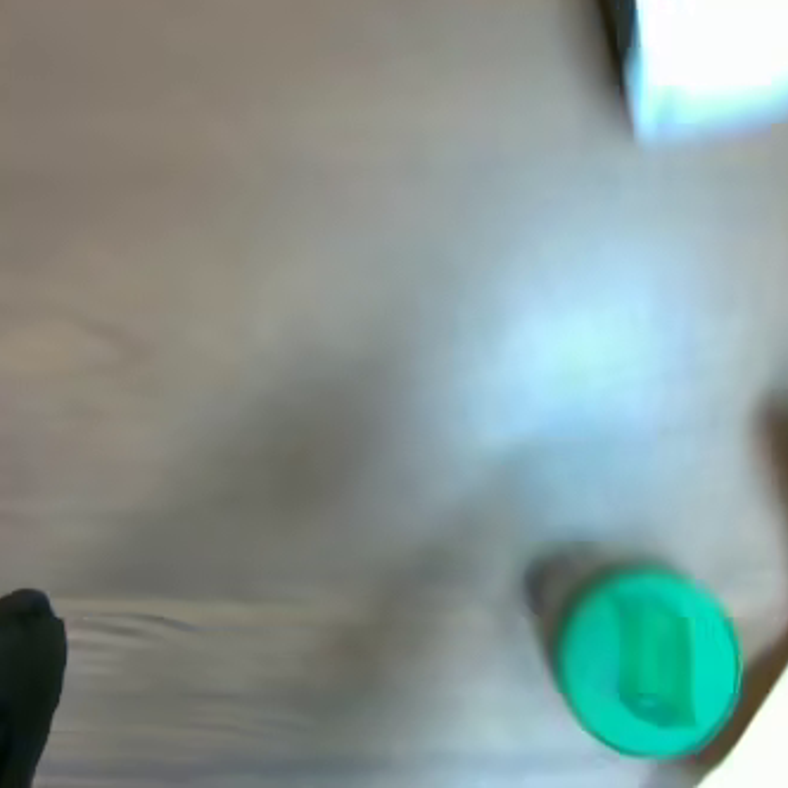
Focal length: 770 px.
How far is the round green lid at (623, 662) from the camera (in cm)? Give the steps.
Physical size ≈ 6.8 cm
Edge pixels: (556, 662), (739, 662)
Apparent size = 739 − 556 = 183 px
Depth = focal length × physical size / apparent size = 770 × 6.8 / 183 = 28.6 cm
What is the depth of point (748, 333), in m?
0.387
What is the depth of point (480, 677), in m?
0.363
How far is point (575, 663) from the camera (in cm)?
28.4
